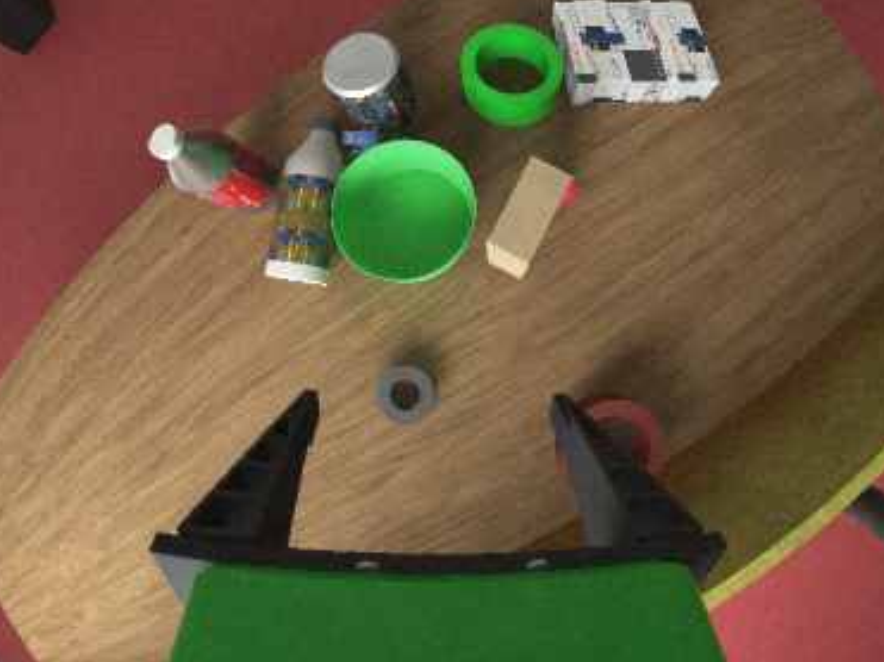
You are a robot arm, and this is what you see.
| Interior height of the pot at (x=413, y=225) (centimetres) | 6.5 centimeters |
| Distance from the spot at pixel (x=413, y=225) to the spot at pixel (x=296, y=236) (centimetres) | 12.2 centimeters |
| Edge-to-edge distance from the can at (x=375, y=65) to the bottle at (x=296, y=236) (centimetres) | 1.4 centimeters |
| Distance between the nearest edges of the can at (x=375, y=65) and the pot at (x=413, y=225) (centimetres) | 3.6 centimeters |
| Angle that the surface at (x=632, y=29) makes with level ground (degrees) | 0 degrees |
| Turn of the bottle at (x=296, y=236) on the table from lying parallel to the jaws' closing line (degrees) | 81 degrees |
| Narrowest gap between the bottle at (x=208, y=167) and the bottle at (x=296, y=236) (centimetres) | 2.1 centimeters |
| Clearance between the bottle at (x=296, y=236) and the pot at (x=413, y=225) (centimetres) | 0.9 centimeters |
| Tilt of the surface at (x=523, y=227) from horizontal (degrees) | 0 degrees |
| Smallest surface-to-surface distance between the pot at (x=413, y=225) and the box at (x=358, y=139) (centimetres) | 1.5 centimeters |
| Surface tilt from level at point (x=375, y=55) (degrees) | 0 degrees |
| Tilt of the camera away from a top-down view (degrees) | 6 degrees |
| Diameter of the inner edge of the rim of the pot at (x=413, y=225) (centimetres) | 13.3 centimeters |
